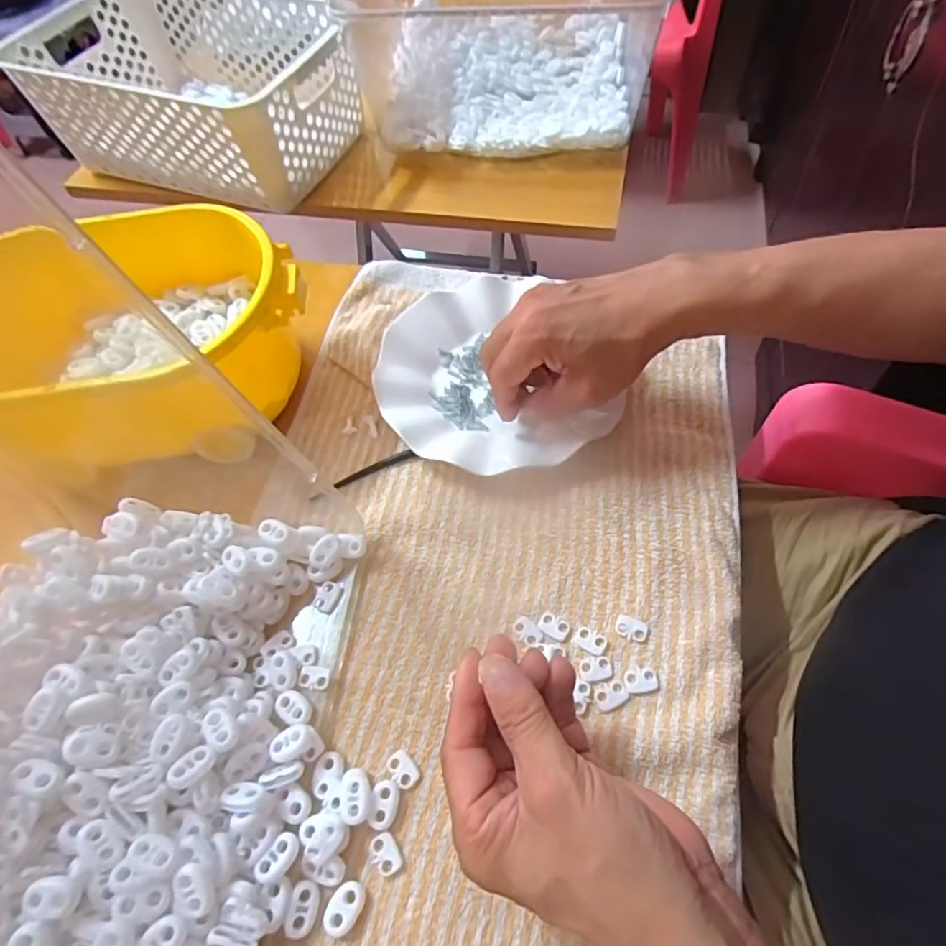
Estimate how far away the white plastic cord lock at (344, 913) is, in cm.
27.6
